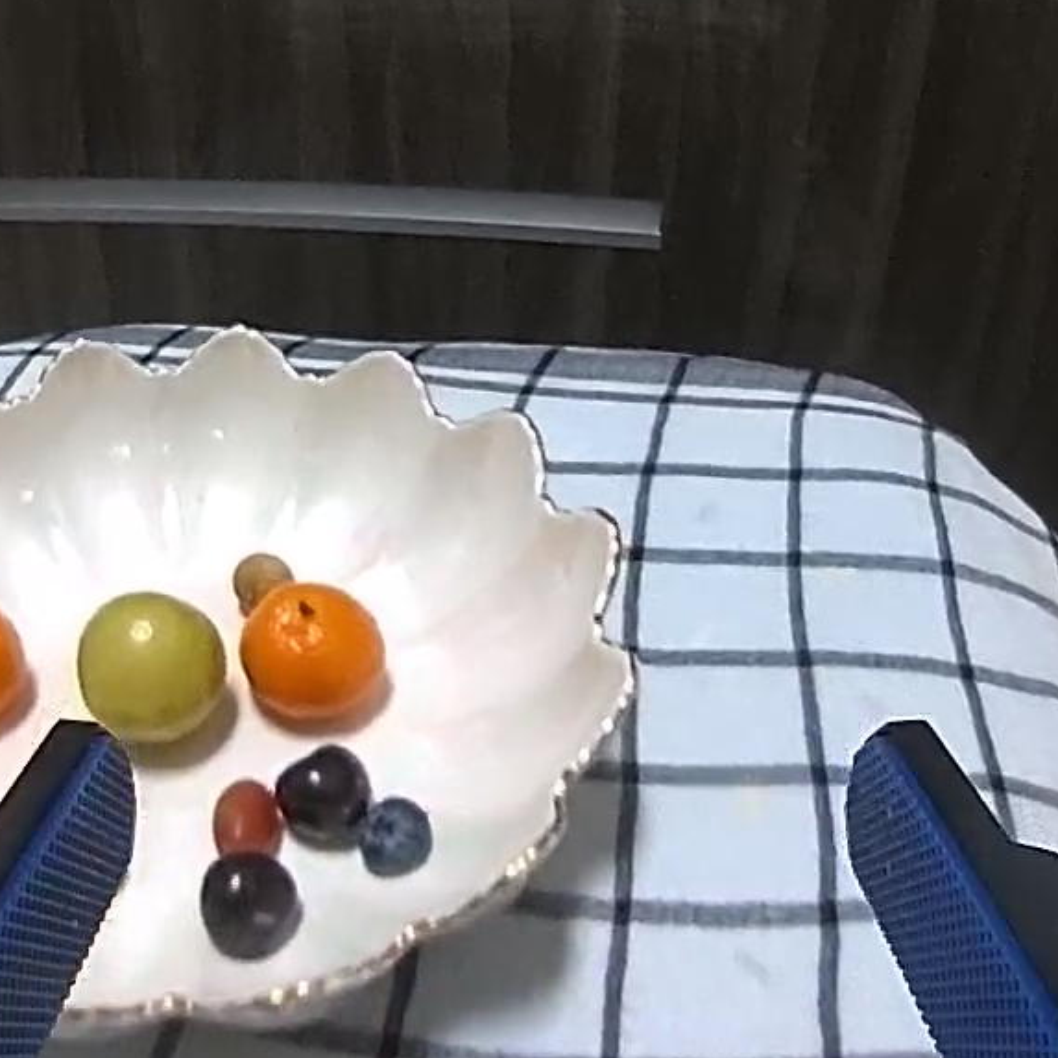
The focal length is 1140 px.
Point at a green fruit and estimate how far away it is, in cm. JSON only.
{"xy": [152, 660], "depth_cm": 32.3}
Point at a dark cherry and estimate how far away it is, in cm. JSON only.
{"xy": [244, 901], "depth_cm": 27.8}
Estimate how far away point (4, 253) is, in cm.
88.6
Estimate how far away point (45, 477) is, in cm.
41.1
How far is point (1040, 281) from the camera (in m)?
0.815
